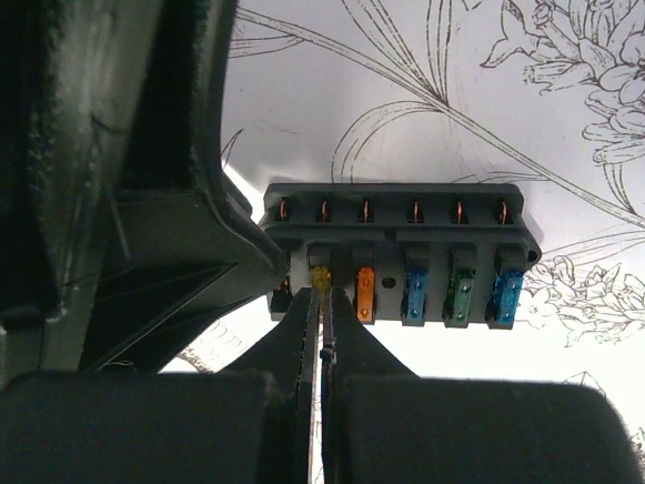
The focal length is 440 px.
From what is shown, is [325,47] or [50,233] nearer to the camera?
[50,233]

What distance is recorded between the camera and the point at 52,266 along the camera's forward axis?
0.205 ft

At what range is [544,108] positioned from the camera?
0.14m

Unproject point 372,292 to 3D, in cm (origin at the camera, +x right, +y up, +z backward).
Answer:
(1.7, -1.7, -14.6)

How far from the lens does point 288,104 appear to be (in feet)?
0.50

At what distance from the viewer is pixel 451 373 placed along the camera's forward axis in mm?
208

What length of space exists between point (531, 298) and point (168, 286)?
0.15m

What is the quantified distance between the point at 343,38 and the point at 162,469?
0.14 m

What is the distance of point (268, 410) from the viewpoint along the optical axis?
0.04 meters

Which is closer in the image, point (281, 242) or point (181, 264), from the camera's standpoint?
point (181, 264)

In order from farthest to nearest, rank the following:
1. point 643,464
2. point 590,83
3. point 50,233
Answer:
point 643,464
point 590,83
point 50,233

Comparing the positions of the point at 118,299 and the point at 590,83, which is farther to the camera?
the point at 590,83

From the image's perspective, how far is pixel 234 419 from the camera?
3.3 centimetres

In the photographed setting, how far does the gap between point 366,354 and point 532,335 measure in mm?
135

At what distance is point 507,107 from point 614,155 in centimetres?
4.2

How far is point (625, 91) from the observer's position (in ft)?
0.46

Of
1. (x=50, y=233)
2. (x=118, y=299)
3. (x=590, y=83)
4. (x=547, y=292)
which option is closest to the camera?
(x=50, y=233)

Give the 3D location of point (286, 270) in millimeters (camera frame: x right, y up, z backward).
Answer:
(-12, -9, -146)

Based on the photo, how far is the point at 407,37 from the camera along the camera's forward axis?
0.14 meters

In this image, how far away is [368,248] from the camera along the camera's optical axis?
0.480 feet

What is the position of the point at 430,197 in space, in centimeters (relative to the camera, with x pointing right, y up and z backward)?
(3.8, 1.6, -15.5)

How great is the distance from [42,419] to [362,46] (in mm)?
138
